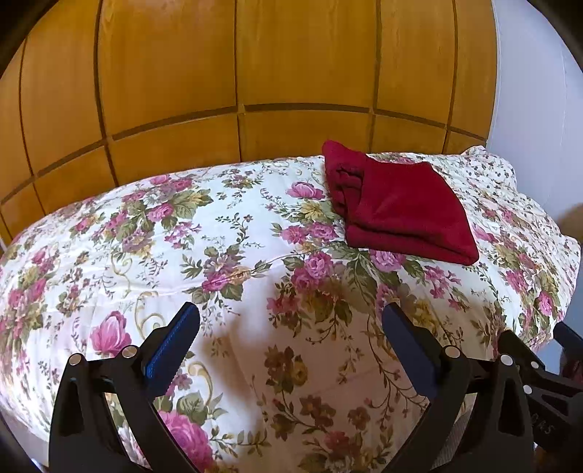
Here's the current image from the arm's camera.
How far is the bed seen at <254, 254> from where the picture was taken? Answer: It's about 26.5 centimetres away.
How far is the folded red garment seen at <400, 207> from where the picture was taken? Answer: It's about 25.2 centimetres away.
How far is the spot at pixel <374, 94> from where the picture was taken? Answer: It's about 54.0 centimetres away.
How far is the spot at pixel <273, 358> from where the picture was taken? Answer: It's about 16.6 centimetres away.
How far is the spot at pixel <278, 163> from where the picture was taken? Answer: It's about 48.9 centimetres away.
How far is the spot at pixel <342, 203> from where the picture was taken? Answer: It's about 31.5 centimetres away.
